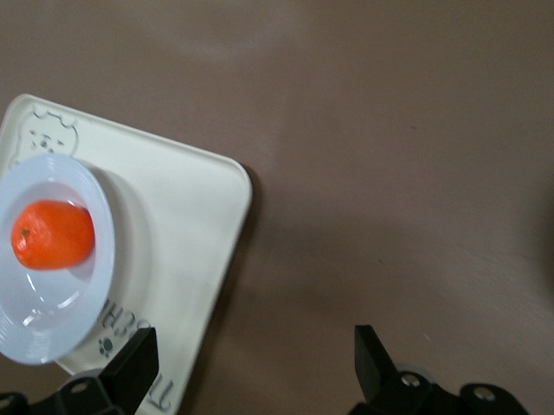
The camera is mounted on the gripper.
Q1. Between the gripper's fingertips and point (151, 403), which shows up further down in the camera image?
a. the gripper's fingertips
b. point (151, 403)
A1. b.

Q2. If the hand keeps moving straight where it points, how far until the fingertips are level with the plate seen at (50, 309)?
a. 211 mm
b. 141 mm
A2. a.

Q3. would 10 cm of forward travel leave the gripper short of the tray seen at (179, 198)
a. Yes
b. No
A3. a.

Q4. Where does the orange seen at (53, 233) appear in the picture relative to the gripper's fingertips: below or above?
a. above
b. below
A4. a.

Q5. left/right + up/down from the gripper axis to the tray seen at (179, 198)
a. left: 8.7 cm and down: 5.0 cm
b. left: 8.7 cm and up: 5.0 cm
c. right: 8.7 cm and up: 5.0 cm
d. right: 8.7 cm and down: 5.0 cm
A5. b.

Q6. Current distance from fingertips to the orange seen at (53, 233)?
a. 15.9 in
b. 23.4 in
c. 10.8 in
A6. c.

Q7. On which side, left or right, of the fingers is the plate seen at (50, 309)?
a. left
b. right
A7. a.

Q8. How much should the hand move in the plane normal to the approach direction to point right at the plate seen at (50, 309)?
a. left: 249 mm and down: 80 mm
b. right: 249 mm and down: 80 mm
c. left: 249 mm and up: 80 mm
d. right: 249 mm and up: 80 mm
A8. a.

